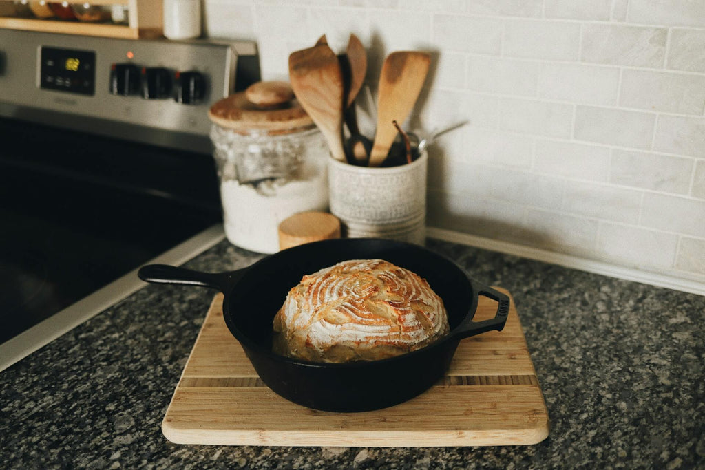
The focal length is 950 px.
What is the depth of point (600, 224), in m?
1.261
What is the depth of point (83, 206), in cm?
150.9
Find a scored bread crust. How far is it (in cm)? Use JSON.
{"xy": [359, 314], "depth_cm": 101.2}
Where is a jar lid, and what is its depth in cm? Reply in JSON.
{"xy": [261, 110], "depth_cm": 129.1}
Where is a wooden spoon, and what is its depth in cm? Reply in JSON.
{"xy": [354, 89], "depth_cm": 129.4}
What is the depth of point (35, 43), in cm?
155.2
